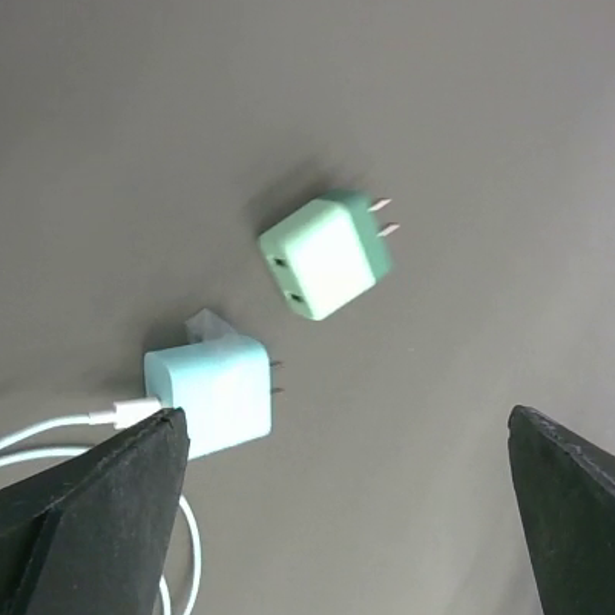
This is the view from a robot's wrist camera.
**Which direction, right or left as seen in the image, should the teal adapter near x=213, y=376 be nudged to get it farther from the teal plug near x=325, y=253?**
Left

**Suppose a gust pushed the teal plug near x=325, y=253 rightward in the camera's view. Would that bring it nearer to the teal adapter near x=213, y=376 side to side?**
No

